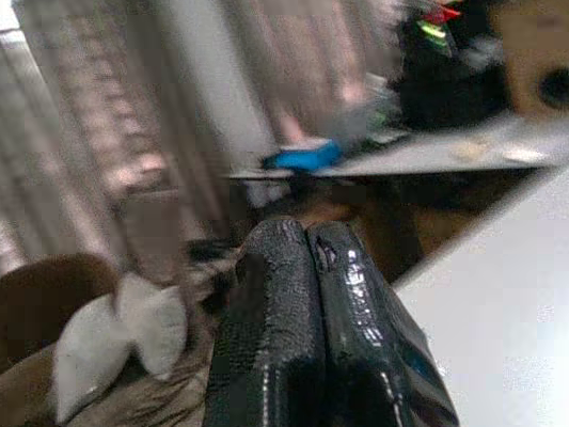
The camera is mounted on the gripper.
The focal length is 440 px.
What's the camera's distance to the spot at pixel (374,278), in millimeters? 73 mm
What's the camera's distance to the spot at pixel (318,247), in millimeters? 82 mm
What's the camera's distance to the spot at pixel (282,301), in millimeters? 65 mm
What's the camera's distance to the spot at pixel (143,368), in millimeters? 1018 mm
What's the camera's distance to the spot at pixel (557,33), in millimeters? 1012 mm
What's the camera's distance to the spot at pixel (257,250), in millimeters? 79 mm
